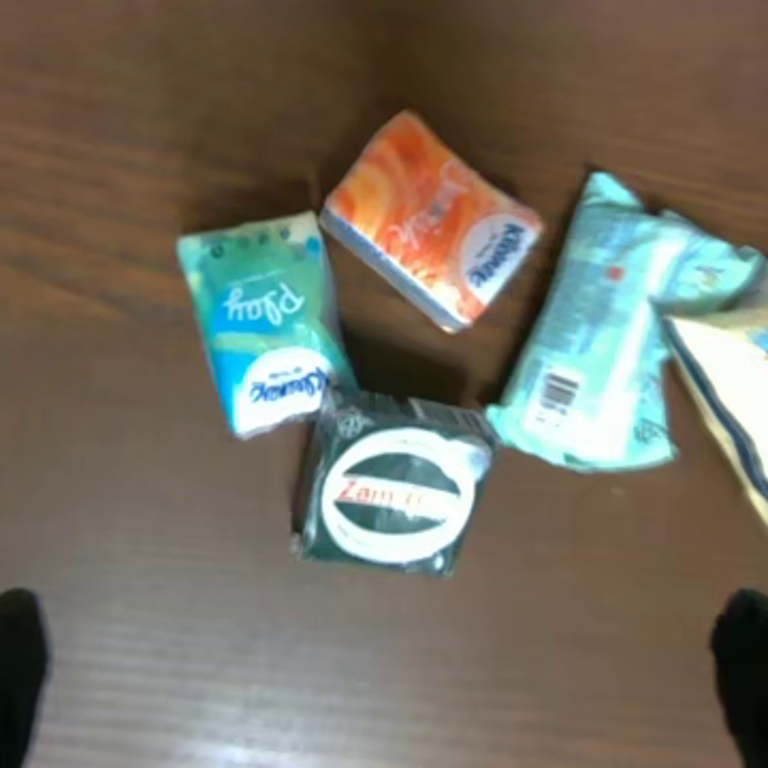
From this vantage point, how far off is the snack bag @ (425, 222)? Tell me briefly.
Around 26.3cm.
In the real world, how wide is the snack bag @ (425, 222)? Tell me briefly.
About 7.2cm across.
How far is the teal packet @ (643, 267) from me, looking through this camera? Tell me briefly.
Roughly 27.4cm from the viewpoint.
